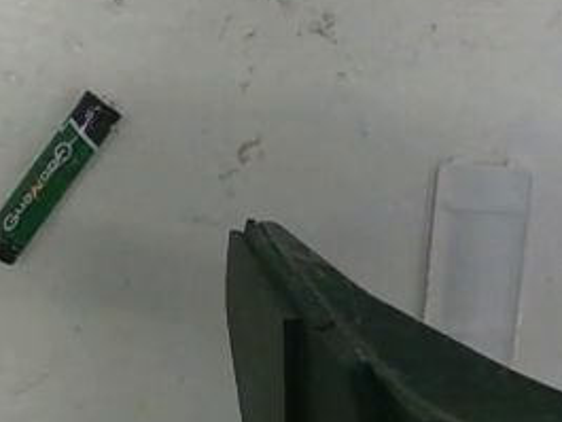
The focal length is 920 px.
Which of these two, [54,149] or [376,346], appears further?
[54,149]

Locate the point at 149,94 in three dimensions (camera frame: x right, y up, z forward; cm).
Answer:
(-3.1, 2.7, 21.0)

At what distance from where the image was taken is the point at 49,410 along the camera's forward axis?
218 millimetres

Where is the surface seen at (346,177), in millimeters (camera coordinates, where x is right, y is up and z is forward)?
(14, 8, 225)

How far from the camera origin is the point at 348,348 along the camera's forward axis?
0.093 meters

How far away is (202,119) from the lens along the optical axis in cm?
21.4

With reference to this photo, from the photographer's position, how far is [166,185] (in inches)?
8.45

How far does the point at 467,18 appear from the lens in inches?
8.84

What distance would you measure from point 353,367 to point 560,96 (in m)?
0.162

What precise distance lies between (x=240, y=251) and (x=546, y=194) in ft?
0.390

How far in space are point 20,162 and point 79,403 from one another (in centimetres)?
5.9

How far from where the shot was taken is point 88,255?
213 mm

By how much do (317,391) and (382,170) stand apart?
0.444 ft

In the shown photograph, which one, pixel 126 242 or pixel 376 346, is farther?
pixel 126 242

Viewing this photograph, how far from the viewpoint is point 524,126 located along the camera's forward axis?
0.233 metres

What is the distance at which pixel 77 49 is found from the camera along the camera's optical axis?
20.4 centimetres

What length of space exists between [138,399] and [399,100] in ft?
0.308

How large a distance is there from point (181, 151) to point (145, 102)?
14 millimetres

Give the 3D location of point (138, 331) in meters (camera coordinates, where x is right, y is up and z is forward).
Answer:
(-0.034, -0.028, 0.219)

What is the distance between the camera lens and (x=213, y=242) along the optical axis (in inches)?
8.65
